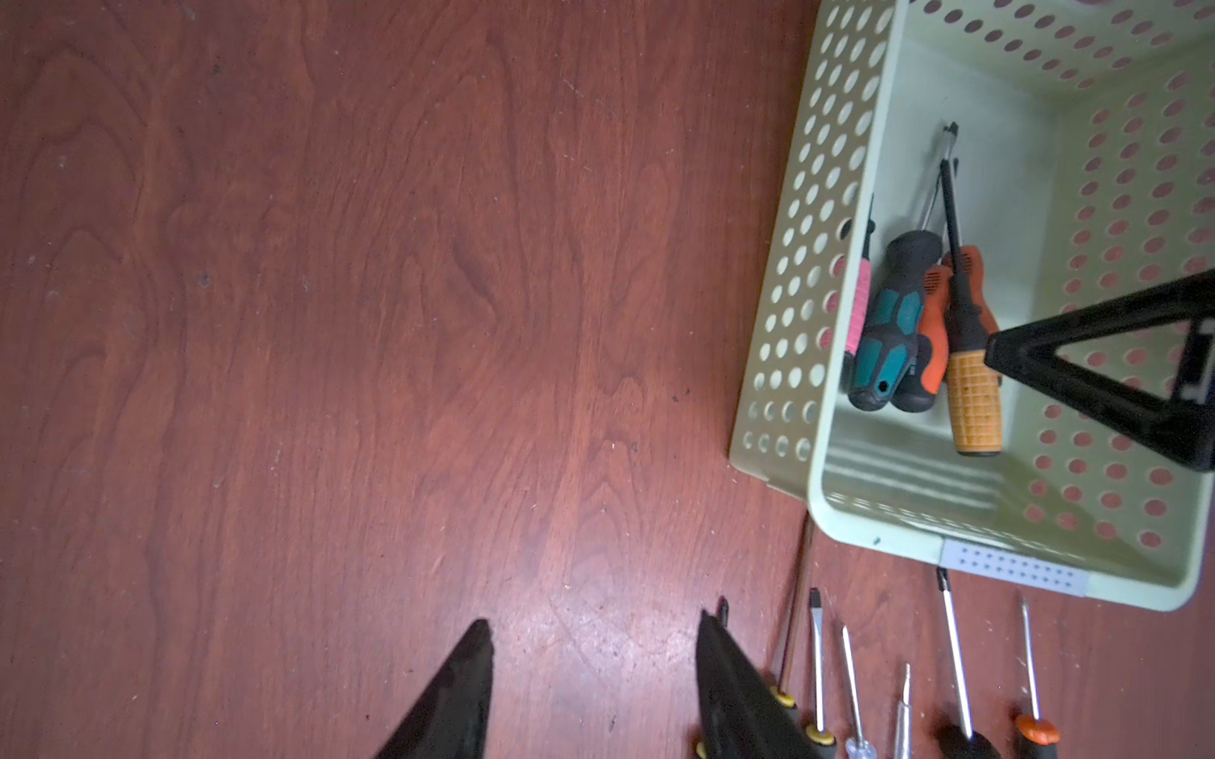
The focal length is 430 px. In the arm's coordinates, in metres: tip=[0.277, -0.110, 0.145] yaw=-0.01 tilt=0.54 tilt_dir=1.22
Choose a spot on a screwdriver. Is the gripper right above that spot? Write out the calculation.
Screwdriver: at (1040, 734)
Spot straight below the gripper: (550, 497)
Error right in the image ≈ 0.302 m
Error up in the image ≈ -0.147 m
Image right, in the arm's axes = (cos(yaw), sin(yaw)) = (cos(-0.01), sin(-0.01)) = (1.000, -0.010)
Image up, in the arm's axes = (-sin(yaw), cos(yaw)) = (0.010, 1.000)
Move = error right · image right + error up · image up = 0.302 · (1.000, -0.010) + (-0.147) · (0.010, 1.000) = (0.301, -0.150) m
Target = tip + move = (0.277, -0.110) + (0.301, -0.150) = (0.578, -0.260) m
Length of the move = √(0.301² + (-0.150)²) = 0.336 m
Lined up (within 0.02 m)? 0.336 ≥ 0.02, so no
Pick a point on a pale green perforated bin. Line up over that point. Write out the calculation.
Pale green perforated bin: at (1073, 88)
Spot straight below the gripper: (550, 497)
Error right in the image ≈ 0.329 m
Error up in the image ≈ 0.233 m
Image right, in the arm's axes = (cos(yaw), sin(yaw)) = (cos(-0.01), sin(-0.01)) = (1.000, -0.010)
Image up, in the arm's axes = (-sin(yaw), cos(yaw)) = (0.010, 1.000)
Move = error right · image right + error up · image up = 0.329 · (1.000, -0.010) + 0.233 · (0.010, 1.000) = (0.331, 0.230) m
Target = tip + move = (0.277, -0.110) + (0.331, 0.230) = (0.608, 0.120) m
Length of the move = √(0.331² + 0.230²) = 0.403 m
Lined up before the move (within 0.02 m)? 0.403 ≥ 0.02, so no
